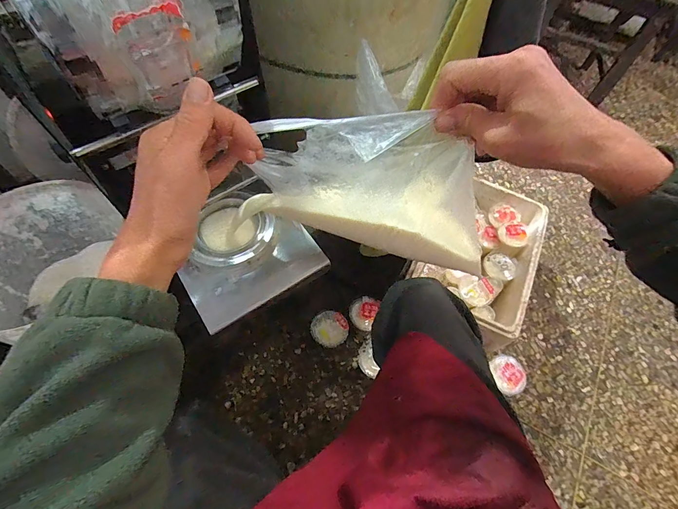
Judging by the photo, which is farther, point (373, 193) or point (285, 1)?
point (285, 1)

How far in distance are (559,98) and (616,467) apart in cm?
103.0

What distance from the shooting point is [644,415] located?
0.922 m

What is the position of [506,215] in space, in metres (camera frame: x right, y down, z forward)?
(0.507, -0.118, 1.039)

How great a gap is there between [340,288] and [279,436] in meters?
0.430

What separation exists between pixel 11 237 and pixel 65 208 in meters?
0.075

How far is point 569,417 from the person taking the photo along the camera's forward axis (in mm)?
905

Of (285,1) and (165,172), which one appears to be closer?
(165,172)

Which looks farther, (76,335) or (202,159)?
(202,159)

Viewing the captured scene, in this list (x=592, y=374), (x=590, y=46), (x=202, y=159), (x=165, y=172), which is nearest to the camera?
(x=165, y=172)

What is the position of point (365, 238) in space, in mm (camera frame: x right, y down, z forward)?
(34, -20, 441)

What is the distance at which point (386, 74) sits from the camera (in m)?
0.616

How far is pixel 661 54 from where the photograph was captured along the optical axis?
170.7 cm

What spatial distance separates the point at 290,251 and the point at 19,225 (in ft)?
1.234

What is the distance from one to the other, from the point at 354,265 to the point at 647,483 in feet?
3.003

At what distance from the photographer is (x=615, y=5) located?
1.298 metres

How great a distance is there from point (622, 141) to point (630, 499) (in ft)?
3.320

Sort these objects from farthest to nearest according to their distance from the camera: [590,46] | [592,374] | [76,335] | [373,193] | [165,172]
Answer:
[590,46], [592,374], [373,193], [165,172], [76,335]

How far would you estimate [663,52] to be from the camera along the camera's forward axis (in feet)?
5.616

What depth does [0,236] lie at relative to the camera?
465mm

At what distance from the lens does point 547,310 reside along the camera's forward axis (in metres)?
1.059

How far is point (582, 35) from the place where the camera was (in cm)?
152.4

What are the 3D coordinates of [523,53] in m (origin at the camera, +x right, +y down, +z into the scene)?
(0.137, -0.148, 0.254)
